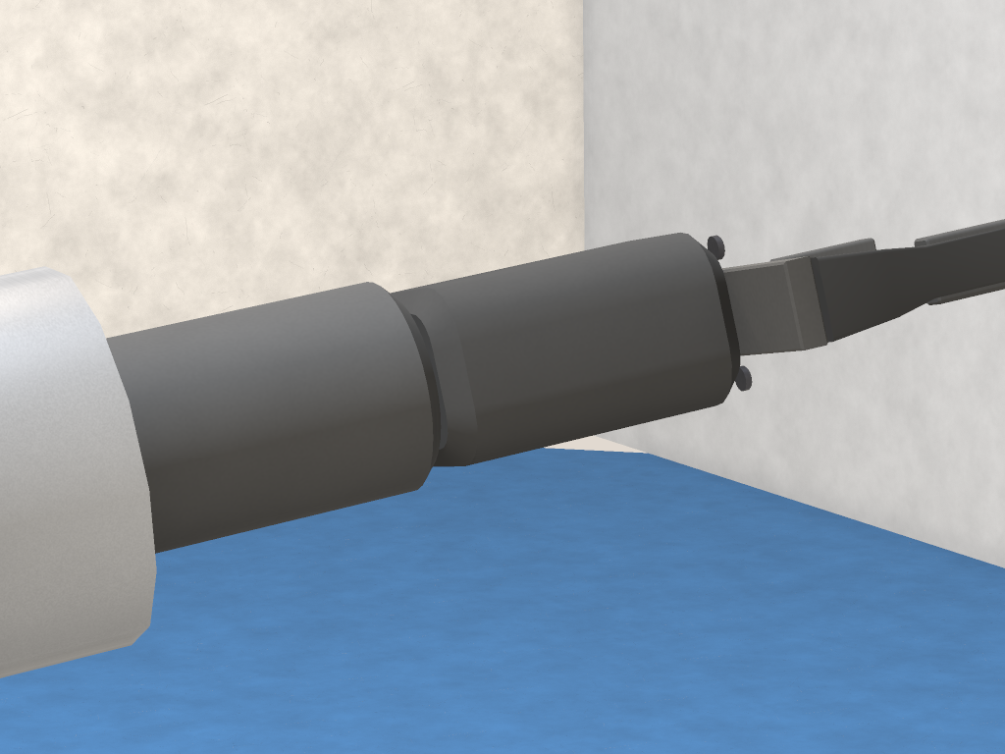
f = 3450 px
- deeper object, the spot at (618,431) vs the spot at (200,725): the spot at (618,431)
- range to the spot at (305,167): 4.93 m
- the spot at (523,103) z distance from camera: 5.09 m
